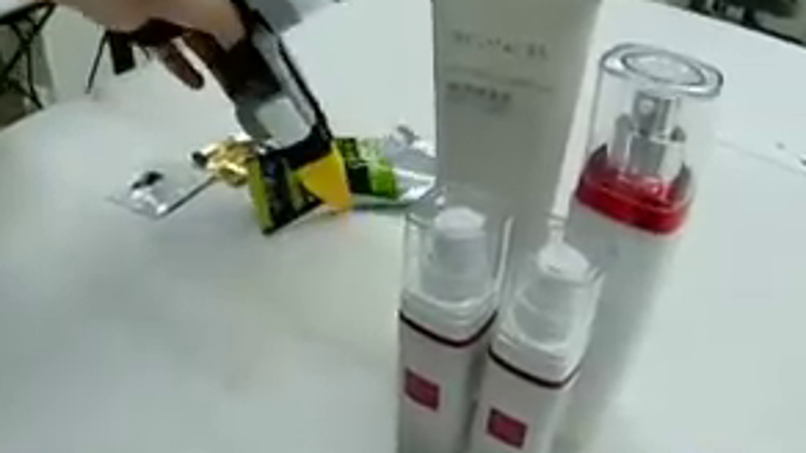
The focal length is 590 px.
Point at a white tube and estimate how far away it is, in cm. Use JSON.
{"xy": [512, 23], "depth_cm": 18.1}
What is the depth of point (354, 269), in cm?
34.4
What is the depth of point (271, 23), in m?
0.302
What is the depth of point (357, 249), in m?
0.359
